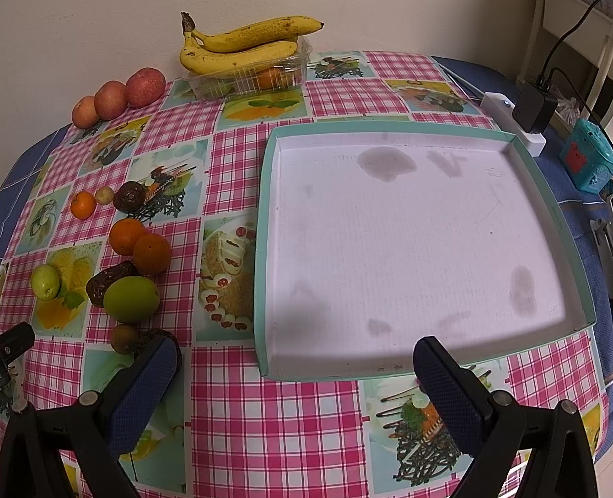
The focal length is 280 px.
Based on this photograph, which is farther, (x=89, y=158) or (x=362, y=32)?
(x=362, y=32)

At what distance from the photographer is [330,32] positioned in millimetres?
408

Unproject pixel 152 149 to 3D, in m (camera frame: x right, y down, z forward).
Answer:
(-0.204, -0.136, 0.320)

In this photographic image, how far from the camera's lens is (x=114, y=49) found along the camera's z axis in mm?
356

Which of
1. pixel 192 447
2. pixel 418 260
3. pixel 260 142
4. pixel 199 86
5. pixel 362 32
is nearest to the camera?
pixel 192 447

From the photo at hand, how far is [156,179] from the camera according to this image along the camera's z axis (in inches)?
11.60

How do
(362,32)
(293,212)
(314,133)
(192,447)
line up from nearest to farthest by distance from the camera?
(192,447) → (293,212) → (314,133) → (362,32)

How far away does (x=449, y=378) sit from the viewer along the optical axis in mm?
74

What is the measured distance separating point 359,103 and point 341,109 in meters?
0.03

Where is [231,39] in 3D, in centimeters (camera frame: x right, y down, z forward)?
(-10.5, -31.2, 31.9)

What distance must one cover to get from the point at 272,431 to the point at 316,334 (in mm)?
78

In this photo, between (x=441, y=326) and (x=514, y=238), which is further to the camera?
(x=514, y=238)

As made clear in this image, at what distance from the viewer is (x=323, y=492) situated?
135 millimetres

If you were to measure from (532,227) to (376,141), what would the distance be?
19.3 cm

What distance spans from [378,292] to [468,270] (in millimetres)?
84

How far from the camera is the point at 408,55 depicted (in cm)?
41.7

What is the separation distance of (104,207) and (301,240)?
25.9cm

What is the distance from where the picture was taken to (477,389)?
65mm

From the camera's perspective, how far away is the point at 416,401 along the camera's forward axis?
16.7cm

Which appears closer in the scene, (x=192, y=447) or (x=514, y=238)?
(x=192, y=447)

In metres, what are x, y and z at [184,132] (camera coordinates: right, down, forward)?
(-0.161, -0.157, 0.326)

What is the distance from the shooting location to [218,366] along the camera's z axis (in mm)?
189

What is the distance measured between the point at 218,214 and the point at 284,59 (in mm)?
234
